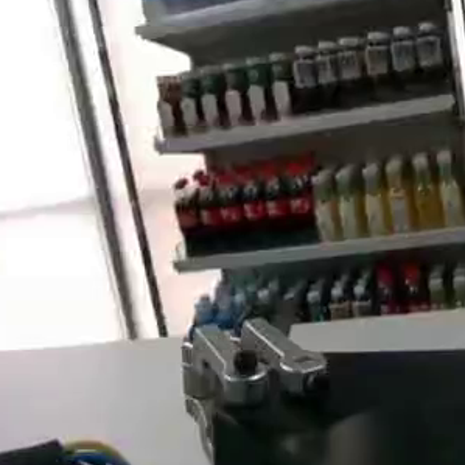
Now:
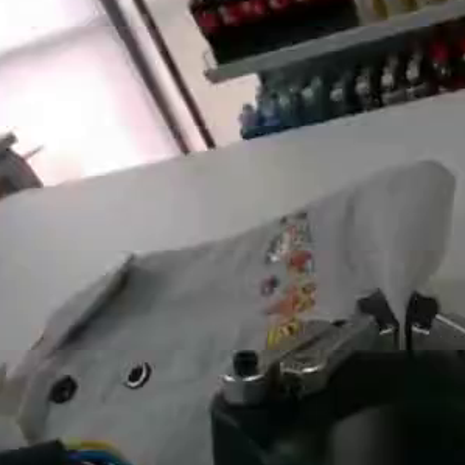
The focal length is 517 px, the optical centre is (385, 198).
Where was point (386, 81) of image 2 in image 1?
[335, 293]
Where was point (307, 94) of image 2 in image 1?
[262, 294]
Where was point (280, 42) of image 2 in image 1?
[248, 247]
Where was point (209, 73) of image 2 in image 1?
[177, 263]
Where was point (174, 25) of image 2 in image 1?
[157, 217]
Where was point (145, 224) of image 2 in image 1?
[98, 393]
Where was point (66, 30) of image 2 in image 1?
[54, 204]
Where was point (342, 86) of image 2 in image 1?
[296, 292]
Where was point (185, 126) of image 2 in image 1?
[142, 310]
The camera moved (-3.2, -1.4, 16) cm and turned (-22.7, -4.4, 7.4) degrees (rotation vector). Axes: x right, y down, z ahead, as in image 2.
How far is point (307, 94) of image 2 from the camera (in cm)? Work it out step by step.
In image 1: (262, 294)
Lens distortion: small
Corrected for the turn = (262, 294) rotated by (22.7, 4.4, -7.4) degrees = (303, 99)
Shift in y = 99 - 94 = 5 px, too small to triangulate
Depth by eye: about 139.1 cm
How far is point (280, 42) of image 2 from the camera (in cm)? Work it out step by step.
In image 1: (248, 247)
Lens distortion: small
Corrected for the turn = (248, 247) rotated by (22.7, 4.4, -7.4) degrees = (280, 54)
Shift in y = 54 - 42 = 12 px
Pixels from centre = 54 - 198 = -144 px
Depth = (focal length * move down - pixels from centre * move ahead) / shift = (517 * (-1.4) - (-144) * 16) / 12 = (-723.8 - (-2304)) / 12 = 1580.2 / 12 = 131.7 cm
